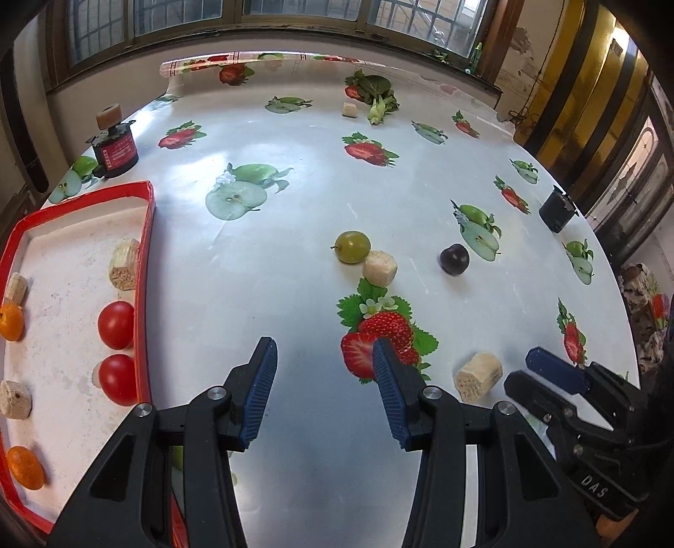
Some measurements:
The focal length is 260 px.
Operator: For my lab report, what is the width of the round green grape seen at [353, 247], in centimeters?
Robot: 3 cm
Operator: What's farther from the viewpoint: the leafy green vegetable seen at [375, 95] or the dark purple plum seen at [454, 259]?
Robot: the leafy green vegetable
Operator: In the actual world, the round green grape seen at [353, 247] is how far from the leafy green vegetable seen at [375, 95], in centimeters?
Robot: 40 cm
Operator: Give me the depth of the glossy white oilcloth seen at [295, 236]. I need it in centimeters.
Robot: 22 cm
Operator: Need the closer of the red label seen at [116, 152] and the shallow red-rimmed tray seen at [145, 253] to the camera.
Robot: the shallow red-rimmed tray
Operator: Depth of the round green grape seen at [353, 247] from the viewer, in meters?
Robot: 0.19 m
